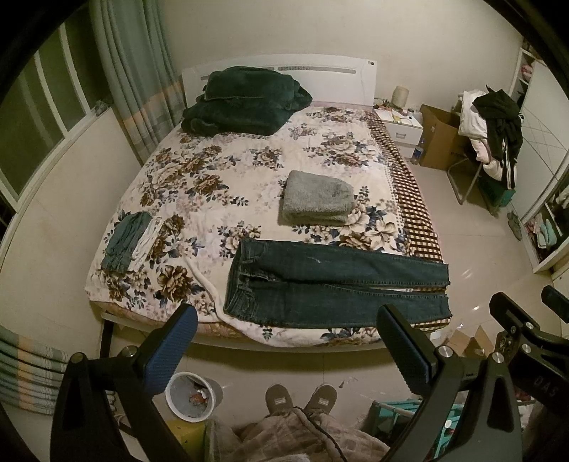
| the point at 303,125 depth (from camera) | 113.1 centimetres |
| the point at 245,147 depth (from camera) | 99.7 centimetres |
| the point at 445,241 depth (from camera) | 115.8 centimetres |
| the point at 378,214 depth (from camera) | 73.4 centimetres |
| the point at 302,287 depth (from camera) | 60.7 centimetres |
